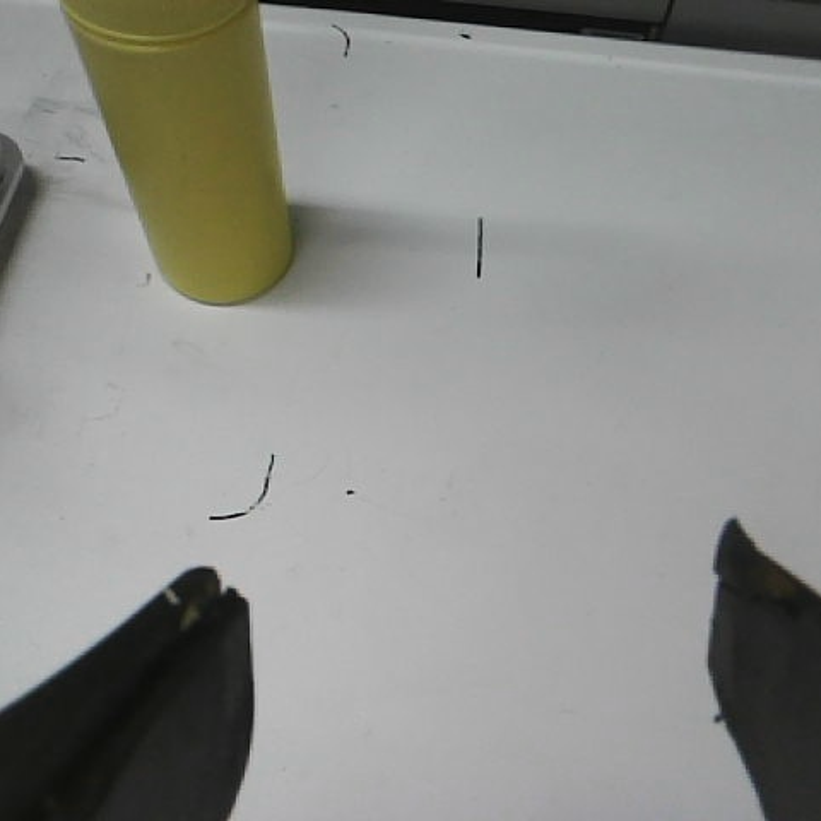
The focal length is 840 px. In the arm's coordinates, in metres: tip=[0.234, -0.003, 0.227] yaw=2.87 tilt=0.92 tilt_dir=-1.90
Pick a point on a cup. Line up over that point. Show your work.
Cup: at (177, 67)
Going straight down, the gripper lands at: (443, 803)
Error right in the image ≈ -0.089 m
Error up in the image ≈ 0.199 m
Image right, in the arm's axes = (cos(yaw), sin(yaw)) = (cos(2.87), sin(2.87)) = (-0.963, 0.268)
Image up, in the arm's axes = (-sin(yaw), cos(yaw)) = (-0.268, -0.963)
Move = error right * image right + error up * image up = -0.089 * (-0.963, 0.268) + 0.199 * (-0.268, -0.963) = (0.032, -0.215) m
Goal = tip + move = (0.234, -0.003) + (0.032, -0.215) = (0.266, -0.218) m
Distance to move = sqrt(0.032^2 + (-0.215)^2) = 0.217 m
Lined up before the move (within 0.02 m)? 0.217 >= 0.02, so no
